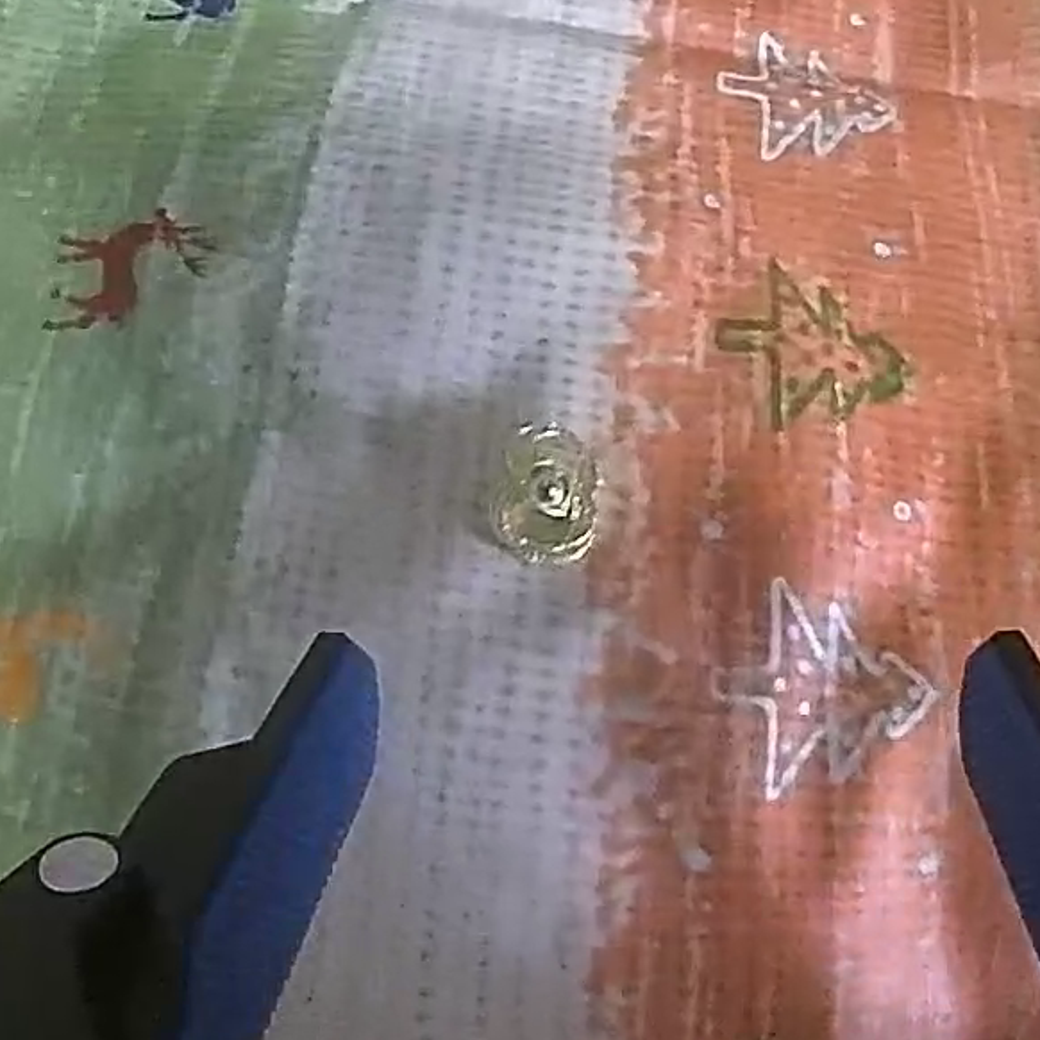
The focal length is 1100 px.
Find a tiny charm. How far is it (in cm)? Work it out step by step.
Pixel: (542, 522)
Edges: (541, 564), (553, 423)
Size in pixels = sqrt((553 - 541)^2 + (564 - 423)^2) = 142 px
Actual size: about 2.7 cm
Depth = focal length * actual size / size in pixels = 1100 * 2.7 / 142 = 20.9 cm
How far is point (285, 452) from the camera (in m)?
0.19
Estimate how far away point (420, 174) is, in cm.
22.2
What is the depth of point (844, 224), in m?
0.24
